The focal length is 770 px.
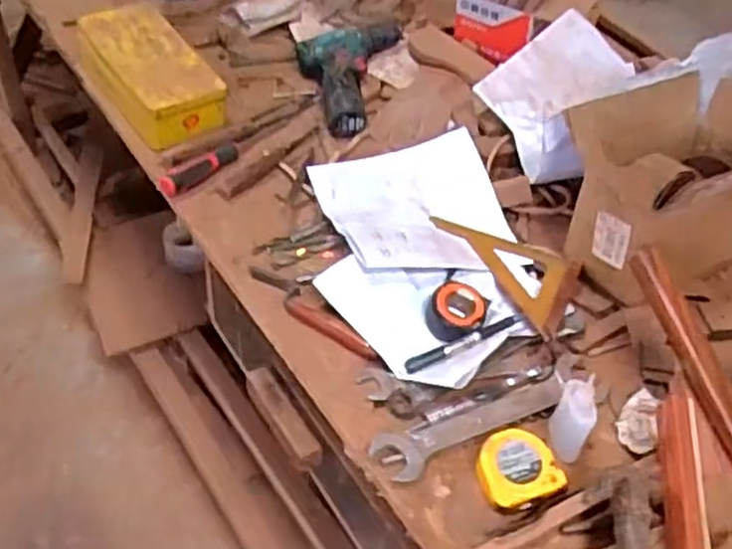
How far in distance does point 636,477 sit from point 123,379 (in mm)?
1058

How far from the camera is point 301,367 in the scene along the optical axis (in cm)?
78.8

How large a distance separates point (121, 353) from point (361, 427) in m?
0.825

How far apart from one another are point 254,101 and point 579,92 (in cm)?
44.1

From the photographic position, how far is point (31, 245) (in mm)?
1778

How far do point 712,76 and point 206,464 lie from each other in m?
0.979

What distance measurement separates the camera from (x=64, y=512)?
134.3cm

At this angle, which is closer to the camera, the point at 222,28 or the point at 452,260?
the point at 452,260

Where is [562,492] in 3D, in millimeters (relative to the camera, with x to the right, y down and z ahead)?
(175, 194, 688)

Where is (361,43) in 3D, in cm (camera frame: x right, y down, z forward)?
(-0.6, -32.5, 108.6)

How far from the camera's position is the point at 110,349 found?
4.862 ft

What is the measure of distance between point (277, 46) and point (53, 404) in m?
0.862

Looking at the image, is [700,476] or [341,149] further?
[341,149]

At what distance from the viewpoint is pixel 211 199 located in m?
0.913

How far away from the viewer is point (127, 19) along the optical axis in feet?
3.420

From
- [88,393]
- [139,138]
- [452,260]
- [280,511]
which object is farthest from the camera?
[88,393]

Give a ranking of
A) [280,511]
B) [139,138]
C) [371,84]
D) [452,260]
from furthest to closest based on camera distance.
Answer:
[280,511], [371,84], [139,138], [452,260]

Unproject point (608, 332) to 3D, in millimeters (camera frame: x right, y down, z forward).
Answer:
(258, 62, 825)

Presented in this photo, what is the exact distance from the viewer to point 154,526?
4.340ft

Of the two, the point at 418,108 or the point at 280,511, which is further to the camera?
the point at 280,511

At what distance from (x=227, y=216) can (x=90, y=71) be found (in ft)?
1.052

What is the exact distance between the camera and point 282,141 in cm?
99.8

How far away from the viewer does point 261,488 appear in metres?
1.319
